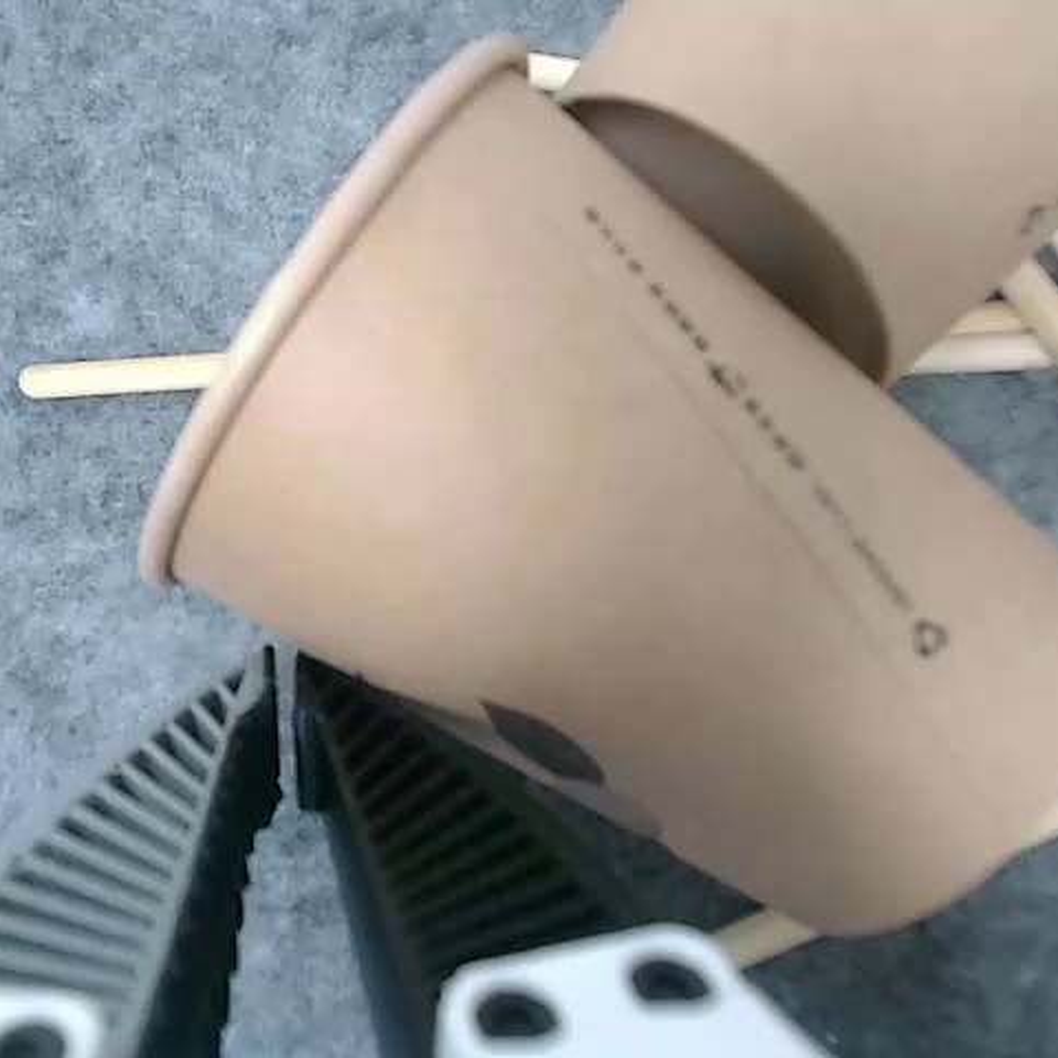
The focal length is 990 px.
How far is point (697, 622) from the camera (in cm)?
9.1
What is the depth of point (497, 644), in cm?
9.4
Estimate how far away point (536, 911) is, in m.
0.09
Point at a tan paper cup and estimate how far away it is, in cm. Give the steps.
Pixel: (521, 457)
Edge pixels: (285, 266), (964, 889)
Span in the image = √((964 - 285)² + (889 - 266)²) = 922 px
Real span ≈ 8.7 cm
Distance from the camera = focal length × real span / span in the image = 990 × 8.7 / 922 = 9.3 cm
